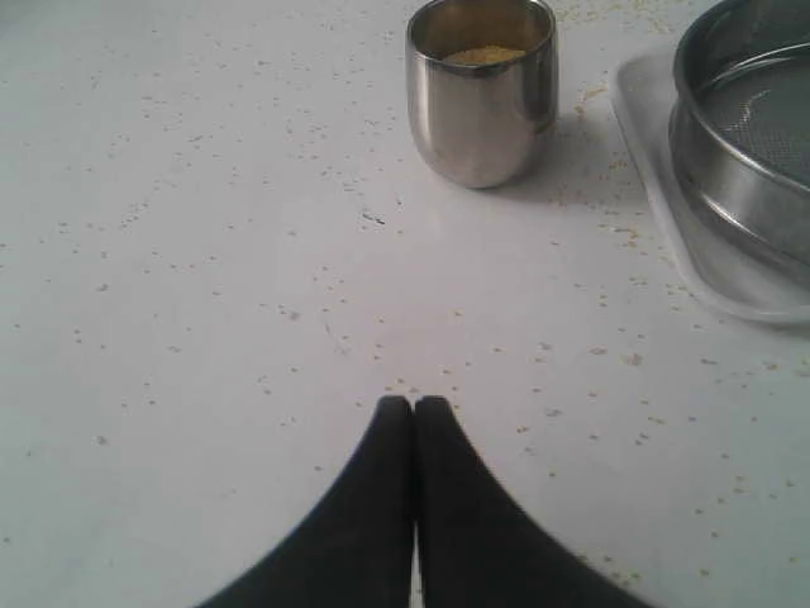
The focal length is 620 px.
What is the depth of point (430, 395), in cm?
24.7
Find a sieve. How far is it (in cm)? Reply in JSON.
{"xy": [741, 114], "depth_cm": 32.2}
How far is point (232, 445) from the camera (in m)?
0.243
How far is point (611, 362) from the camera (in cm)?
24.8
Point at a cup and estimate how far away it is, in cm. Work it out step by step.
Pixel: (482, 119)
Edge pixels: (408, 94), (557, 94)
Apparent size = 557 − 408 = 149 px
Actual size ≈ 6.8 cm
Depth = focal length × actual size ÷ apparent size = 620 × 6.8 ÷ 149 = 28.3 cm
